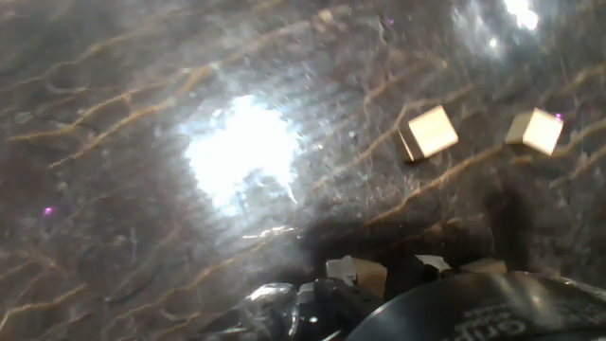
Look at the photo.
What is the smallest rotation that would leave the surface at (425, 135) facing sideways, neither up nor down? Approx. 86 deg.
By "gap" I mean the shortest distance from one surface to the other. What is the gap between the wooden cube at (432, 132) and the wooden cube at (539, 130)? Approx. 29 millimeters.
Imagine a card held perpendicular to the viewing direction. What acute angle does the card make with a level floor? Approx. 1 deg.
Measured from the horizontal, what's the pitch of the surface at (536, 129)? Approx. 2 deg.
